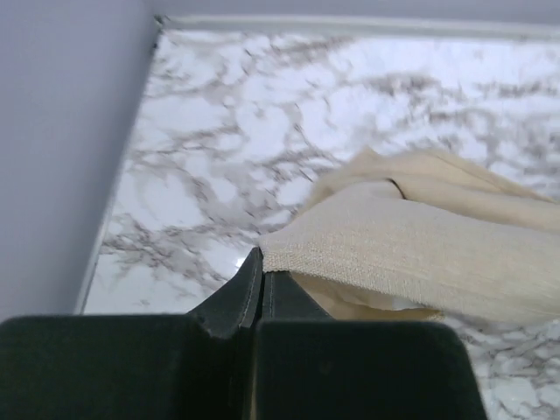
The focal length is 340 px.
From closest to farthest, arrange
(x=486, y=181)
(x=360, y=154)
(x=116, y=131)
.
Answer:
(x=486, y=181), (x=360, y=154), (x=116, y=131)

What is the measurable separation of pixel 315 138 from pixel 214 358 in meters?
0.445

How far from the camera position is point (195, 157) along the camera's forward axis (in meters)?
0.494

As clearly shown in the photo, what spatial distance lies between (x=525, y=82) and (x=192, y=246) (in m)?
0.493

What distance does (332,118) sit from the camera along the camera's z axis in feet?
1.559

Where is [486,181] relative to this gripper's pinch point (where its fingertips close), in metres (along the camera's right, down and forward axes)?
(0.229, -0.054, 0.220)

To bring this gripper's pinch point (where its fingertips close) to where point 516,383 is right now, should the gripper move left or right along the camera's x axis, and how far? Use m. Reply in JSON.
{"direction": "right", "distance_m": 0.260}

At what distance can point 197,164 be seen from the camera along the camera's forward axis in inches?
19.30

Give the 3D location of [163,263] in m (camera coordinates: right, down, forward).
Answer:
(-0.161, 0.067, 0.462)

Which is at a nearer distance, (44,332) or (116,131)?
(44,332)

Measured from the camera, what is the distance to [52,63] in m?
0.411

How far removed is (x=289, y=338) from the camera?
33 mm

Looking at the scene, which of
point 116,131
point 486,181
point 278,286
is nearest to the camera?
point 278,286

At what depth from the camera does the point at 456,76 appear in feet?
1.521

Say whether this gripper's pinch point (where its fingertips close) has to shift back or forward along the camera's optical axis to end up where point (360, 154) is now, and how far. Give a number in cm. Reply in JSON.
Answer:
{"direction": "forward", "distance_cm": 30.0}

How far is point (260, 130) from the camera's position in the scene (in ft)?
1.599

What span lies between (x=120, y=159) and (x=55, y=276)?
7.36 inches

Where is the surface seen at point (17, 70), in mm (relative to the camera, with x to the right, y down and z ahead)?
(-290, -157, 371)

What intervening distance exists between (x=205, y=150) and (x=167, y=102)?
10.7 centimetres

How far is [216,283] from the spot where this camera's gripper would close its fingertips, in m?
0.313

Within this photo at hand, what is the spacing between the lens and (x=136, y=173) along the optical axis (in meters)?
0.502

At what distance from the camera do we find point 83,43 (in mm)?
451

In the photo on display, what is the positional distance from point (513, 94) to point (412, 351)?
53.4cm

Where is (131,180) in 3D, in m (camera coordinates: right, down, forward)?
(-0.221, -0.049, 0.501)

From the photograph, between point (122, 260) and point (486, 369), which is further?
point (122, 260)

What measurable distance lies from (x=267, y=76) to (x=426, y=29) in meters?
0.238
